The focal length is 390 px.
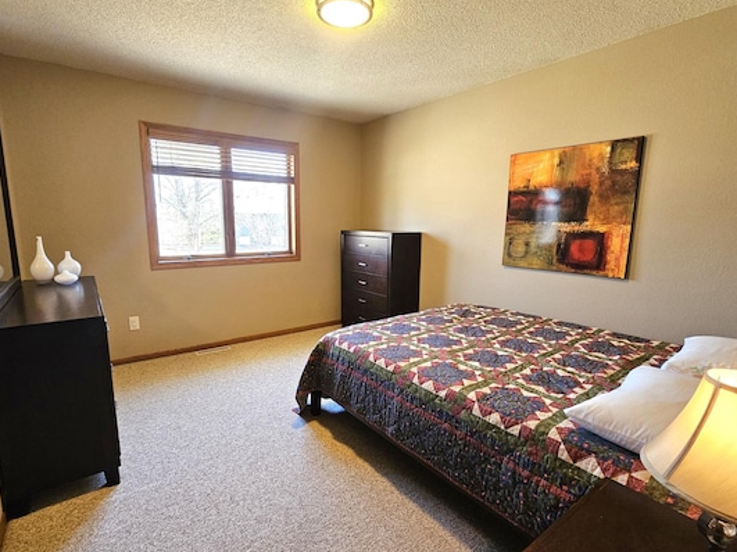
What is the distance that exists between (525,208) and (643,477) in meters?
2.34

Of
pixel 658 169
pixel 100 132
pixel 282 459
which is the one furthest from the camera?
pixel 100 132

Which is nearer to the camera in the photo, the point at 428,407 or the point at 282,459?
the point at 428,407

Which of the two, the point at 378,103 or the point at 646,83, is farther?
the point at 378,103

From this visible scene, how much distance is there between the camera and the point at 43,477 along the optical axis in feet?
5.55

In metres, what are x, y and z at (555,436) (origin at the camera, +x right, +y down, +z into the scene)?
(0.66, 0.57, 1.36)

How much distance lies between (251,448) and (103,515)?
724 mm

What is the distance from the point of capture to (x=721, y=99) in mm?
2221

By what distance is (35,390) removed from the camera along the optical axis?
1652 millimetres

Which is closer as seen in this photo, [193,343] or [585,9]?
[585,9]

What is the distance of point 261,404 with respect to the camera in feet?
8.86

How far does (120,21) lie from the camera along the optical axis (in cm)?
228

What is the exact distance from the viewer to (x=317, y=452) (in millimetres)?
2164

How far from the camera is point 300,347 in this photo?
3.91 m

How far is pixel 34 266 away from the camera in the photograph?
254 centimetres

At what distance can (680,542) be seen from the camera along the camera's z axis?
2.91 ft

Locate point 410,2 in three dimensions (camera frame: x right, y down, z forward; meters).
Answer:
(0.22, -1.45, 2.09)

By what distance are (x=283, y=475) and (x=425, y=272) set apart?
260 centimetres

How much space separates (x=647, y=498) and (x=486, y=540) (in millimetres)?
807

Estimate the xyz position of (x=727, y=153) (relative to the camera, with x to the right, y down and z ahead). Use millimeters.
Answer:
(2015, -687, 2222)

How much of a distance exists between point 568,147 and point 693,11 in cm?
92

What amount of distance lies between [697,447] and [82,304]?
8.10ft

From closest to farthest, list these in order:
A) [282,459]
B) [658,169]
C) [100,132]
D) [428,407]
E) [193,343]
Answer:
[428,407]
[282,459]
[658,169]
[100,132]
[193,343]
